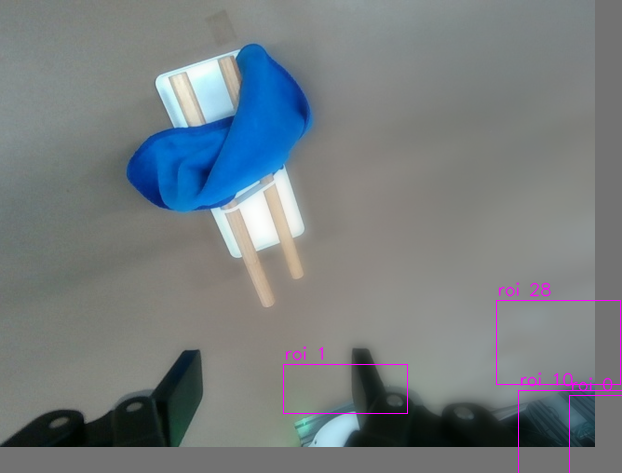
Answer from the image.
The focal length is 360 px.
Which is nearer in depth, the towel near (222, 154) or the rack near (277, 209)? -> the towel
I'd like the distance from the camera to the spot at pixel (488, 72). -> 47.7 centimeters
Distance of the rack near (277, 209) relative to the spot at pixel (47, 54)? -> 27.8 centimeters
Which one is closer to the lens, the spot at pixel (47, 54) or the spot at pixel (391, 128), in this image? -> the spot at pixel (47, 54)
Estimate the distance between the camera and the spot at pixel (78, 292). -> 46.6 centimeters
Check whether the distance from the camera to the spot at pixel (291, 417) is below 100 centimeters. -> yep
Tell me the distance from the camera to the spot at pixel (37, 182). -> 40.5 centimeters
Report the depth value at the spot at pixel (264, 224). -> 47.2 centimeters
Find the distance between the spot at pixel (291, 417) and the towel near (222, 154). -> 55.8 centimeters
